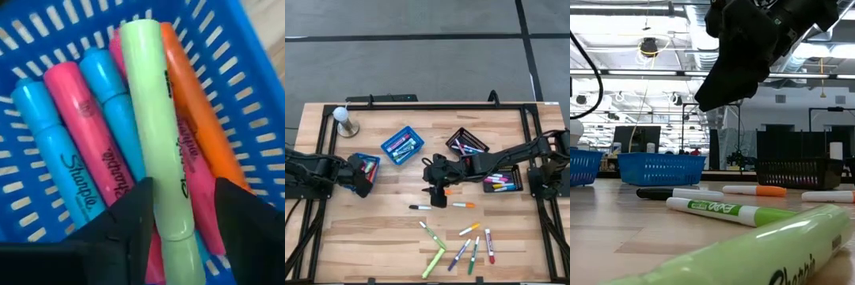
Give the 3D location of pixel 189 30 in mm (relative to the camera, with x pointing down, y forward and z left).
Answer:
(-54, 126, -23)

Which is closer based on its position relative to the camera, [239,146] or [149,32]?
[149,32]

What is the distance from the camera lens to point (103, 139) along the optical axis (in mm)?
127

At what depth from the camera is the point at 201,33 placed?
0.118m

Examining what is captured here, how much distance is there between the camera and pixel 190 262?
106mm

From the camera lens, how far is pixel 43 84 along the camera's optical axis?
0.133 m

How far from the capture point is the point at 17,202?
4.20 inches

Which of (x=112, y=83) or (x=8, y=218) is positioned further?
(x=112, y=83)

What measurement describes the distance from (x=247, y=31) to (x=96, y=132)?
7.8 cm

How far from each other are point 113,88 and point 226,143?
6.2 cm

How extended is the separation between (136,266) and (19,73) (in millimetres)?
106

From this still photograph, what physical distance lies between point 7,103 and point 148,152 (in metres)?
0.074

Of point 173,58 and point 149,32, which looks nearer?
point 149,32

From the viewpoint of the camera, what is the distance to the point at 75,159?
0.129 metres

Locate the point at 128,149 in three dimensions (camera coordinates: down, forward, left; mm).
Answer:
(3, 124, 6)

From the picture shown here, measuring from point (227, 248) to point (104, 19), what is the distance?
11.1 centimetres

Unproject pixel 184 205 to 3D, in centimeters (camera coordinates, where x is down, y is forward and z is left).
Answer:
(2.6, 10.6, -1.7)

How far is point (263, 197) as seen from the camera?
0.418 feet

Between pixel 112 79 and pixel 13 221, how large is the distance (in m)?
0.073

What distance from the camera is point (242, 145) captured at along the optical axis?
0.125 metres

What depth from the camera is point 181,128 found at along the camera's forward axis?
0.416ft
